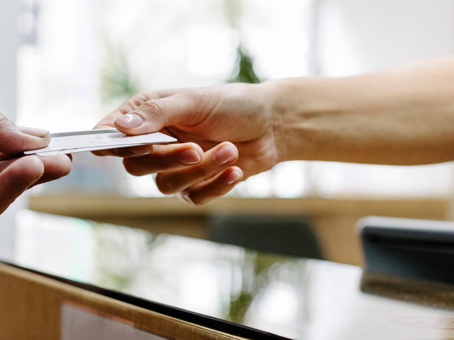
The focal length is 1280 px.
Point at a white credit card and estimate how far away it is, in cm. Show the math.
Pixel: (98, 141)
Opposite edges: (26, 151), (177, 138)
Span in the image = √((177 - 26)² + (151 - 138)²) = 152 px
Physical span ≈ 8.0 cm
Distance = focal length · physical span / span in the image = 1280 · 8.0 / 152 = 67.4 cm
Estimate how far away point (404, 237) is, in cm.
83.0
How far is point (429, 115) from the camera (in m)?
0.88
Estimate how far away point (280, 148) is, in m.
0.86
